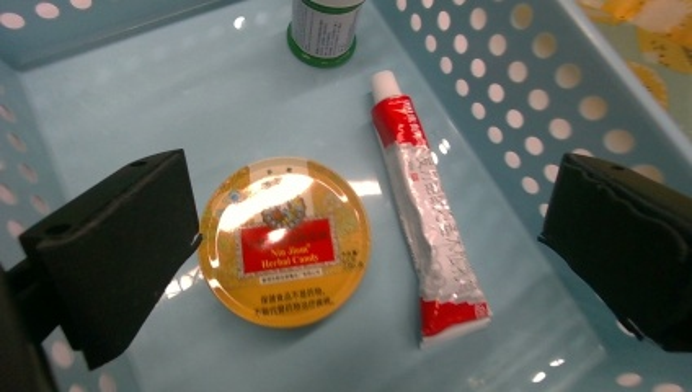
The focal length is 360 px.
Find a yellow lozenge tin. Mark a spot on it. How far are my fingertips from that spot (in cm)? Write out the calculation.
Where the fingertips would meet: pixel (361, 180), depth: about 10.8 cm
Yellow lozenge tin: pixel (283, 242), depth: about 14.3 cm
Ahead = object depth - fingertip depth = 14.3 - 10.8 = 3.5 cm
Right of the fingertips: about -3.0 cm
Down from the fingertips: about 2.3 cm
Distance = sqrt(ahead^2 + right^2 + down^2) = sqrt(3.5^2 + (-3.0)^2 + 2.3^2) = 5.2 cm
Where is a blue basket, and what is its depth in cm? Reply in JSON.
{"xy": [523, 105], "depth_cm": 15.2}
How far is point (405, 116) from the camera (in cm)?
17.0
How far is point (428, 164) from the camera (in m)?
0.166
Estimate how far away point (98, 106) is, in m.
0.174
